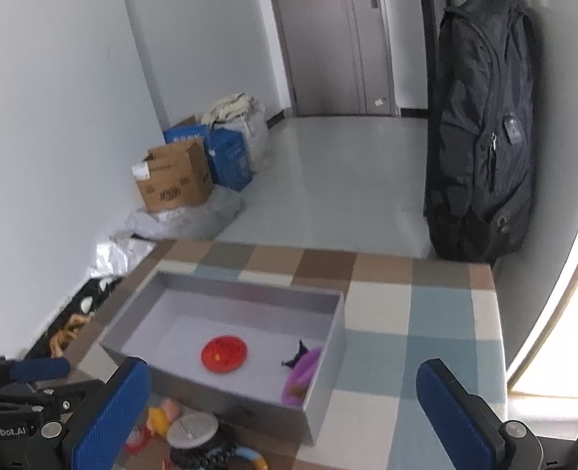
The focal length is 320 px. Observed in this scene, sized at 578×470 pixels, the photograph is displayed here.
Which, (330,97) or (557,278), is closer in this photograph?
(557,278)

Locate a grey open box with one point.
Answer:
(324, 405)

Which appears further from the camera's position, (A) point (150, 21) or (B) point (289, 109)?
(B) point (289, 109)

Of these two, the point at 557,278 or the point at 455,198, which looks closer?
the point at 557,278

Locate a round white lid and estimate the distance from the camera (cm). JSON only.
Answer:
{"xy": [192, 429], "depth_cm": 19.4}

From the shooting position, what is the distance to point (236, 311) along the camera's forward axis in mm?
282

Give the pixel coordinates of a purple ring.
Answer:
[301,367]

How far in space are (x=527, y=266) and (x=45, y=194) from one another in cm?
128.8

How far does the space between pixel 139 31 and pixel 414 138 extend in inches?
65.04

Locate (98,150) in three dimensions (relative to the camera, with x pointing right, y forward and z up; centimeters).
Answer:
(-72.0, 102.6, 34.0)

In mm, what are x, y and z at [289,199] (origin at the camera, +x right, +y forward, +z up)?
(3, 1390, 154)

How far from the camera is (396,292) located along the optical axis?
29.8cm

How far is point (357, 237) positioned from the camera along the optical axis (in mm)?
1097

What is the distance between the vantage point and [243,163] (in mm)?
1512

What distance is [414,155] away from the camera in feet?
5.296

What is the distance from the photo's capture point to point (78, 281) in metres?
0.985

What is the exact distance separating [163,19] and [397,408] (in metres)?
1.714

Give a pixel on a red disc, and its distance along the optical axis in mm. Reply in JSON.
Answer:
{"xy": [224, 353], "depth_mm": 263}

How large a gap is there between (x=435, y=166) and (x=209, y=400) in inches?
17.86

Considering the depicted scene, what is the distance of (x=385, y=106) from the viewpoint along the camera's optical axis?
2263 mm

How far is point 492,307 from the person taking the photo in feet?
0.834
